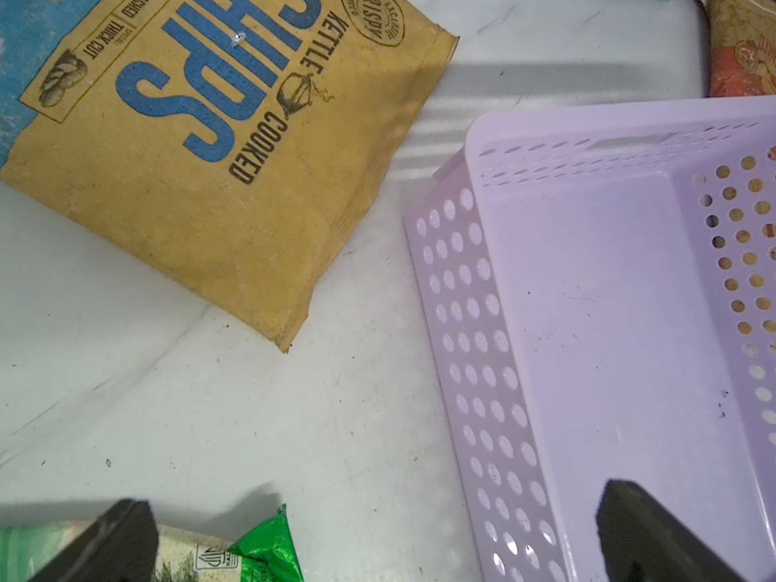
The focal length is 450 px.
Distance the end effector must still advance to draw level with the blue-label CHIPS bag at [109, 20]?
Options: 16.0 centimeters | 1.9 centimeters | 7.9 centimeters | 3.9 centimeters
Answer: 16.0 centimeters
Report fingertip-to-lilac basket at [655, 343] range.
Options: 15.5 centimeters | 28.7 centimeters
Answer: 28.7 centimeters
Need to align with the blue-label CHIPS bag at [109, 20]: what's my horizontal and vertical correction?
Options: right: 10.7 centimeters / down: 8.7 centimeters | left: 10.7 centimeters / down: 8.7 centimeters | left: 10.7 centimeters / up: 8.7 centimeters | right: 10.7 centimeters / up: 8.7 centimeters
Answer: left: 10.7 centimeters / up: 8.7 centimeters
